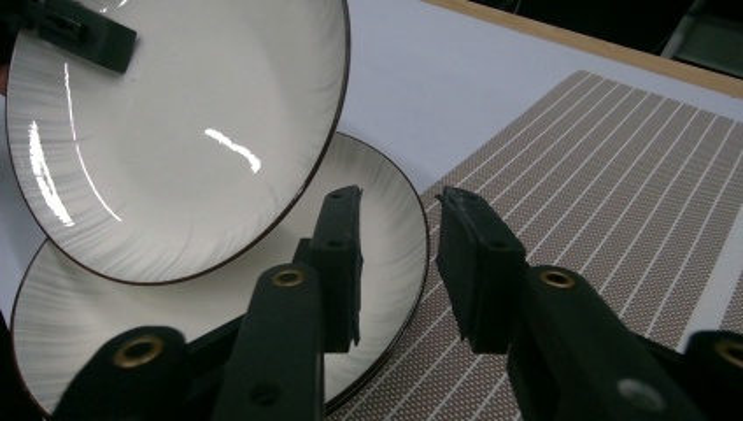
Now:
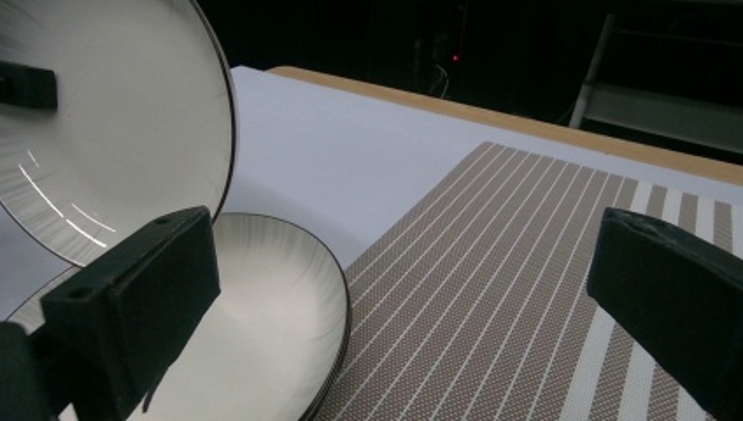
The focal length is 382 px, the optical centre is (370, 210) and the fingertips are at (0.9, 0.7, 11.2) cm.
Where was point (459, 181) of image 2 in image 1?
[548, 113]
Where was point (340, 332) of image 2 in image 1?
[418, 260]
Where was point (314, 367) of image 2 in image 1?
[390, 293]
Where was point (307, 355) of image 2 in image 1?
[379, 280]
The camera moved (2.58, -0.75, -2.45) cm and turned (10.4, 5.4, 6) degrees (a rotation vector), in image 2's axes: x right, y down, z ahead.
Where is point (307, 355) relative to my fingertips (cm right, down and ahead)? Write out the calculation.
Same point in image 1: (379, 280)
Lens distortion: small
With the camera's turn undone = (379, 280) rotated by (-10.4, -5.4, -6) degrees = (354, 356)
Disparity in x = 354 - 307 = 47 px
Pixels from centre = 354 - 370 = -16 px
Depth = (focal length * move right - pixels from centre * move ahead) / disparity = (382 * 2.58 - (-16) * (-2.45)) / 47 = (985.56 - 39.2) / 47 = 946.36 / 47 = 20.1 cm
Right of the camera = (x - centre x) * depth / focal length = (307 - 370) * 20.1 / 382 = -3.3 cm
Down from the camera = (y - centre y) * depth / focal length = (355 - 210) * 20.1 / 382 = 7.6 cm
From the fingertips = (right, down, depth) - fingertips = (-3.3, 7.6, 20.1) - (0.9, 0.7, 11.2) = (-4.2, 6.9, 8.9) cm
Is that point where the fingertips would close? no
